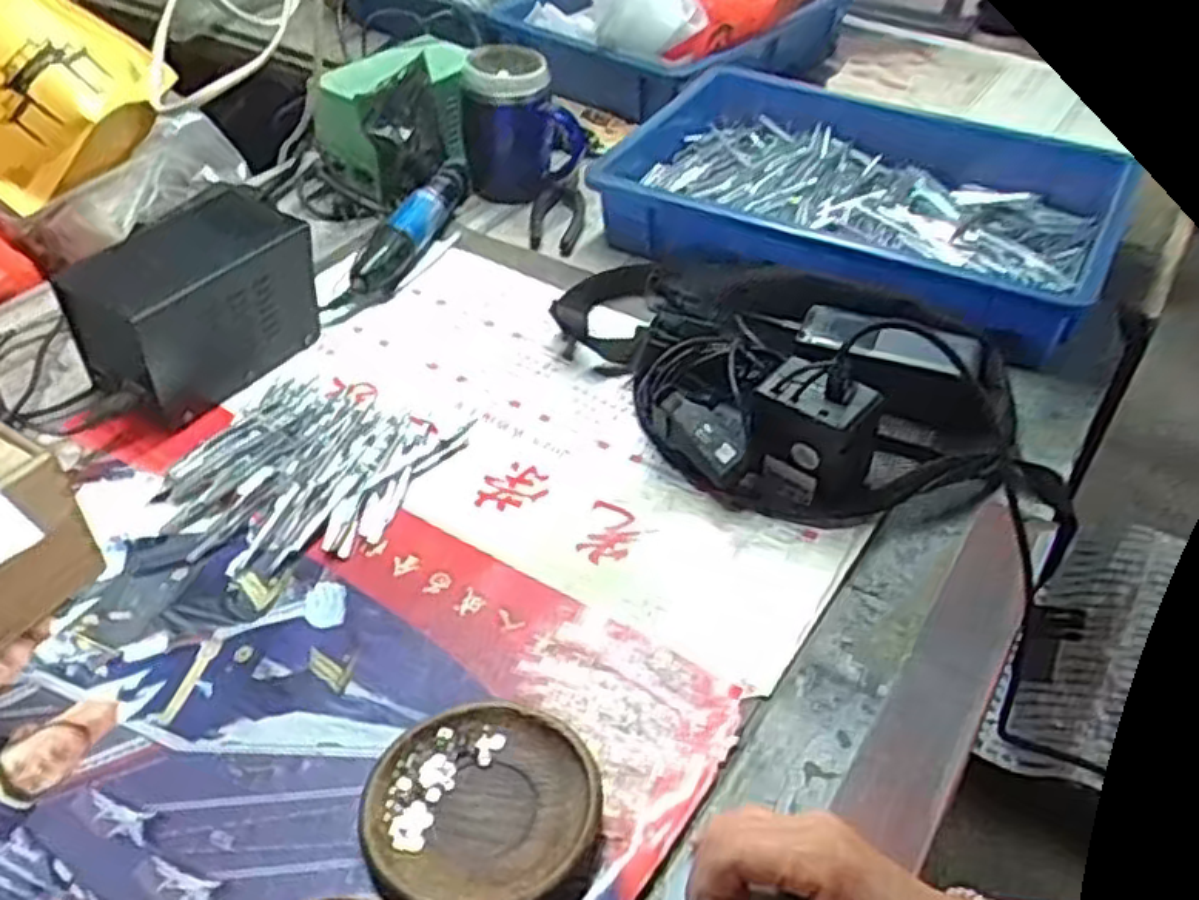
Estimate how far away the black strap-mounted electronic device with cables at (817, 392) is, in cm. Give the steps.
Endpoints: (550, 309), (1074, 524)
True span ≈ 41.2 cm
Apparent span = √((1074 - 550)² + (524 - 309)²) = 566 px
Focal length ≈ 970 px
Distance = focal length · true span / apparent span = 970 · 41.2 / 566 = 70.6 cm
